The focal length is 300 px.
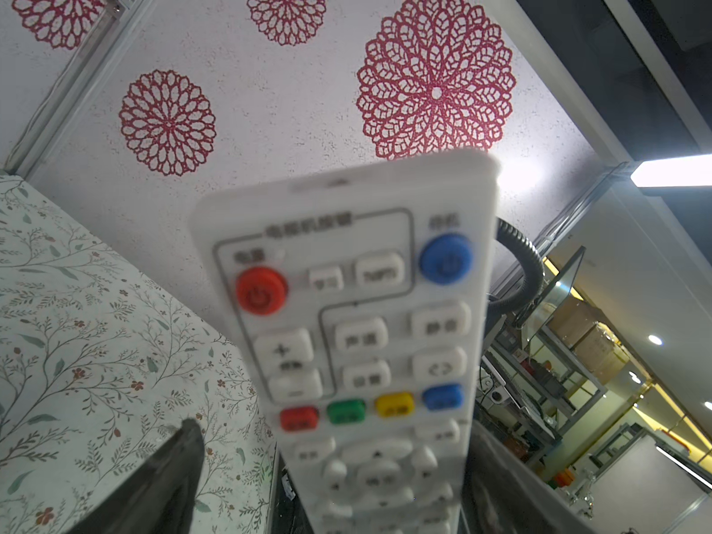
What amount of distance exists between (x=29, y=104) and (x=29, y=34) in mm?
133

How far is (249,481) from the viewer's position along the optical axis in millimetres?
457

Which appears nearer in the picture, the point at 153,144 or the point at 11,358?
the point at 11,358

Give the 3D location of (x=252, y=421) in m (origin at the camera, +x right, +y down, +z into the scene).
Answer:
(-0.200, 0.278, 0.562)

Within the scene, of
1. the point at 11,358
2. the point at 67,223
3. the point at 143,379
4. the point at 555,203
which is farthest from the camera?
the point at 555,203

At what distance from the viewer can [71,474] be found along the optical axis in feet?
0.959

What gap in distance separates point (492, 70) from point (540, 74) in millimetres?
112

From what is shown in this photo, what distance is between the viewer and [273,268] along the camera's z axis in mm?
55

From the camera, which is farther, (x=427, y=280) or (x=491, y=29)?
(x=491, y=29)

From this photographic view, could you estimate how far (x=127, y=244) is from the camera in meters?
0.673

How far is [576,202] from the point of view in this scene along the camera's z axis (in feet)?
2.660

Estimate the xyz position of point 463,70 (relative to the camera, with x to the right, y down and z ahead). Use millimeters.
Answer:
(242, -424, 704)

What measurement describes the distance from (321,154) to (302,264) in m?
0.703

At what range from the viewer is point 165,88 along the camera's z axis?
0.625 m

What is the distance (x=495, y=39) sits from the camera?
695mm

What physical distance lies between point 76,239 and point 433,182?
2.516 ft

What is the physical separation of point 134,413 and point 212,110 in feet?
1.913

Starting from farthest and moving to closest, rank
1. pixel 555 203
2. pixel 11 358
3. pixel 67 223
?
pixel 555 203 → pixel 67 223 → pixel 11 358

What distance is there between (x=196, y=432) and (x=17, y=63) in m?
0.777

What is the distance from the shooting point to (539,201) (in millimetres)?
802

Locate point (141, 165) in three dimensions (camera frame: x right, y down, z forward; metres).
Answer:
(-0.494, -0.218, 0.648)

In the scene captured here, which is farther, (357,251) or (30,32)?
(30,32)

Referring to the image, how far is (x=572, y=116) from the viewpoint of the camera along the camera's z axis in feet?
2.477
